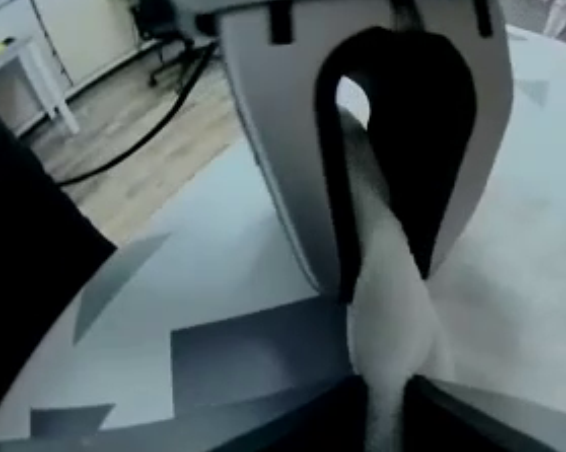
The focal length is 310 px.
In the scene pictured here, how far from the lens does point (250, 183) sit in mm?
203

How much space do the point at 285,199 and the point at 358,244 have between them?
0.035 metres

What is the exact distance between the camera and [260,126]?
3.26 inches

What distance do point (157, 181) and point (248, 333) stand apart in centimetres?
152.5

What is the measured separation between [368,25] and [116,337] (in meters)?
0.175

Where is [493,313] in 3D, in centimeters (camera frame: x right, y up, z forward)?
(9.2, -4.0, 11.1)

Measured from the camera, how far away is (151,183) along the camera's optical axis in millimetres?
1527

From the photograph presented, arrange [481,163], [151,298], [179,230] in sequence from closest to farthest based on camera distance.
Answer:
1. [481,163]
2. [151,298]
3. [179,230]

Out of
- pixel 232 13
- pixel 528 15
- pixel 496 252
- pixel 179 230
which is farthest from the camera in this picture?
pixel 528 15

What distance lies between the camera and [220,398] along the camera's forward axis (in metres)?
0.125

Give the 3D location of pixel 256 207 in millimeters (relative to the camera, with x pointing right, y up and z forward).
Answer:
(-16, 11, 188)

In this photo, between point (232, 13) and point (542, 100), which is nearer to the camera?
point (232, 13)

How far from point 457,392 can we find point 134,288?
165mm

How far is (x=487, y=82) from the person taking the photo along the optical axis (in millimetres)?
85

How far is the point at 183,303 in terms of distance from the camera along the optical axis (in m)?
0.158

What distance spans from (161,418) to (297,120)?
0.132m

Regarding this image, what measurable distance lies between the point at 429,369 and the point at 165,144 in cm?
183.0

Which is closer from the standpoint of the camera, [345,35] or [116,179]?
[345,35]

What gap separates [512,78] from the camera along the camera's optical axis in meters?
0.085

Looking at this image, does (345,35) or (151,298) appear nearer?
(345,35)

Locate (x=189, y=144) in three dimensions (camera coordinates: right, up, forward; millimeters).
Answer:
(-501, 419, 1664)

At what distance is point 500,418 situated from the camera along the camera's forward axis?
5.6cm

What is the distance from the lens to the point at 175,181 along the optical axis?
1.486 meters
